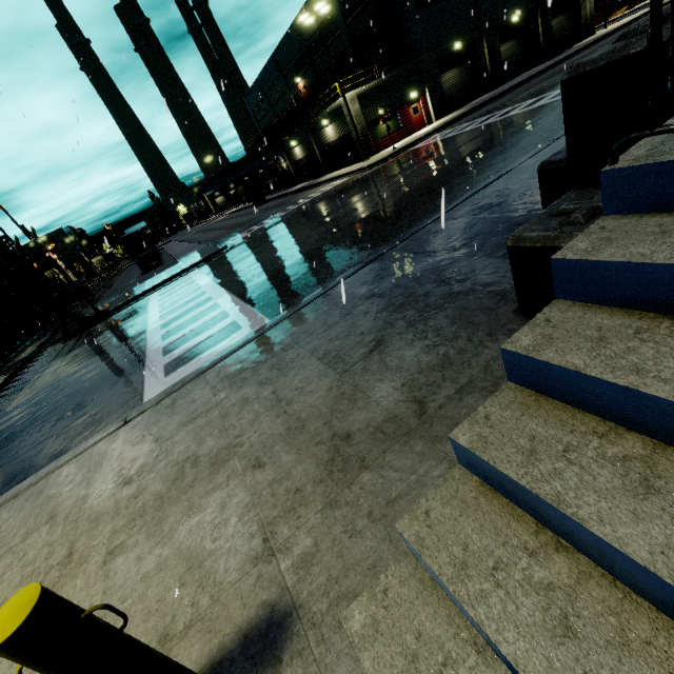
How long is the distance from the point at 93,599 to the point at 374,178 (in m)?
19.7

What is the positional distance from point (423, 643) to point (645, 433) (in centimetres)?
135

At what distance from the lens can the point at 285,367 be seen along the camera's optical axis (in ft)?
15.0

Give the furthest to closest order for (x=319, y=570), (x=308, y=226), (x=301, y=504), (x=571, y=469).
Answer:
(x=308, y=226) > (x=301, y=504) > (x=319, y=570) > (x=571, y=469)

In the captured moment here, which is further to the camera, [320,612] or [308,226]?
[308,226]

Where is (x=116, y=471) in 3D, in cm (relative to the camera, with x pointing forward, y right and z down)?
(421, -276, 168)

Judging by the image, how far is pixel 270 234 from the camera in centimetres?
1797

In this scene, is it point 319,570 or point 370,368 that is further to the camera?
point 370,368

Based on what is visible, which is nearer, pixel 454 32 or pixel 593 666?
pixel 593 666

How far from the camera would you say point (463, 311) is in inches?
152

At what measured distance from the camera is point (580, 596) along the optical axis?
4.20 feet

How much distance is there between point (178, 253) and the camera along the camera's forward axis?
32.0m

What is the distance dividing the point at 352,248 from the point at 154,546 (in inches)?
302

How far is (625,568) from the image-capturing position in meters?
1.19

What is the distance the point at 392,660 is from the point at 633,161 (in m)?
2.76

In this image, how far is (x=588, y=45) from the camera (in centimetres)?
2966

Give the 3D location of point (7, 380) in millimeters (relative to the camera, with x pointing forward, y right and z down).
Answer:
(13047, -12741, 1692)

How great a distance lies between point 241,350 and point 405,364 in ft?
10.6

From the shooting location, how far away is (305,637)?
74.2 inches

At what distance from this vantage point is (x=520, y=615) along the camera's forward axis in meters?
1.31

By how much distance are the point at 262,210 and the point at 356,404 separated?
36.2 metres

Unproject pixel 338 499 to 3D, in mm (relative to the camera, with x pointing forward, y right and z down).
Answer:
(2525, 12, 1219)

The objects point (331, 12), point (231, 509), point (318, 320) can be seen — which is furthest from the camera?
point (331, 12)
